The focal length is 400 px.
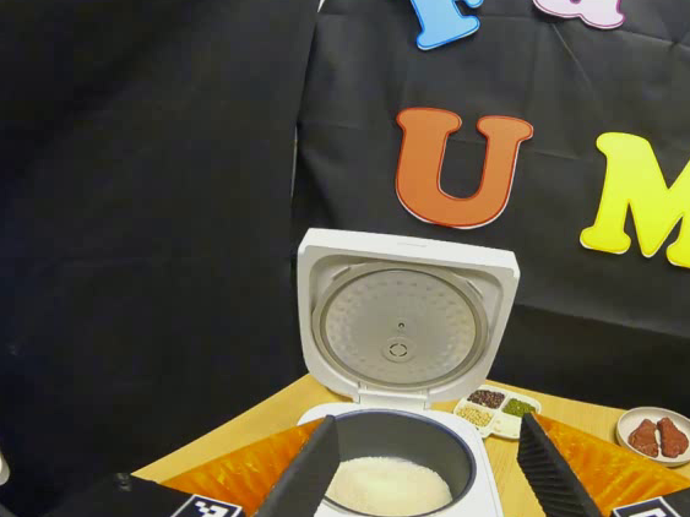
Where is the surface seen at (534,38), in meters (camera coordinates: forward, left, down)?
(0.661, -0.384, -0.562)

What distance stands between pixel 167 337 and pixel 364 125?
27.65 inches

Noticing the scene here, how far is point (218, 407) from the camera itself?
2.957 ft

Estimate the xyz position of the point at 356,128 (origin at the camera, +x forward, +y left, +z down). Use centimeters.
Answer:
(88.3, -1.4, -34.9)

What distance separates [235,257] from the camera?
2.886ft

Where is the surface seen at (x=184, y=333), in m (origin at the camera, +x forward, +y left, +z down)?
(0.814, 0.369, 0.186)

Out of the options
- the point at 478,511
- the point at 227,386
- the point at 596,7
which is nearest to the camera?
the point at 478,511

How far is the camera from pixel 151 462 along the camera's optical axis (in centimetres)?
76.3

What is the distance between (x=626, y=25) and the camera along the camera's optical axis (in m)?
0.538

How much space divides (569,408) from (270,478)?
27.32 inches

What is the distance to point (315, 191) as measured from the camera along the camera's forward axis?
0.951 m

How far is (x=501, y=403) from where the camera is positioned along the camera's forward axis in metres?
0.628

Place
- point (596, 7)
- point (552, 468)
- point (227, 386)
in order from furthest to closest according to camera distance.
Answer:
point (227, 386)
point (596, 7)
point (552, 468)

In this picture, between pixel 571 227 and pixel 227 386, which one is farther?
pixel 227 386

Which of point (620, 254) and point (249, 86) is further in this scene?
point (249, 86)

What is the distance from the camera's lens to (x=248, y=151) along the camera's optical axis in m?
0.839

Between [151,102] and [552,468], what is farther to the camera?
[151,102]

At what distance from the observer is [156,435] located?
77.6 centimetres

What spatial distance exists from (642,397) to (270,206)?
1.009 m

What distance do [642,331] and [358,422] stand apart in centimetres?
62.8

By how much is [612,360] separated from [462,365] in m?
0.498

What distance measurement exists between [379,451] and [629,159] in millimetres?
755

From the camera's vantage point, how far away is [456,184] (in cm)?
80.8
